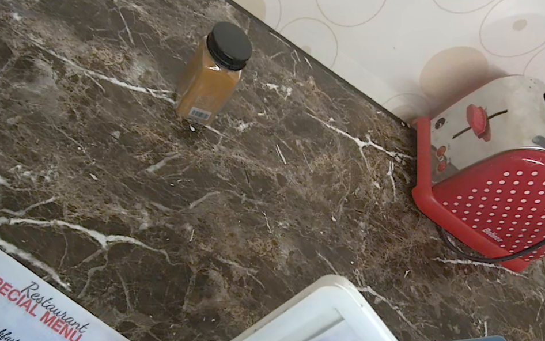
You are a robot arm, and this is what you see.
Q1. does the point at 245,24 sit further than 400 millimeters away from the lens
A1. yes

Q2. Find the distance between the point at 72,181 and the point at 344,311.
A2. approx. 274 millimeters

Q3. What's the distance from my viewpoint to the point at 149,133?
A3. approx. 409 millimeters

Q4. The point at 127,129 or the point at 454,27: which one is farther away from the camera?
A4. the point at 454,27

